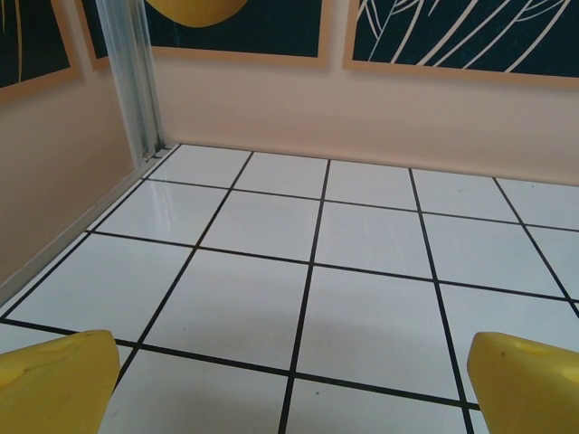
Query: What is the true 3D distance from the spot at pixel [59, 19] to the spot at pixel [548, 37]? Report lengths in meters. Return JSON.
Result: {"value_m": 0.508}
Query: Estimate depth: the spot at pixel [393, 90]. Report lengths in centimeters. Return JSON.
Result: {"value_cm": 43.7}
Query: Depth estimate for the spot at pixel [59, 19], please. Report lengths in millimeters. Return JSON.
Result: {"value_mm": 351}
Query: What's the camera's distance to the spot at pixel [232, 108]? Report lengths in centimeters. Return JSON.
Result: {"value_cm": 48.4}
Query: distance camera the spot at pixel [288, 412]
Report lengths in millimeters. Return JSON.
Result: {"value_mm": 198}
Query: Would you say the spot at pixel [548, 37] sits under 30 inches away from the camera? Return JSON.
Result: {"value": true}
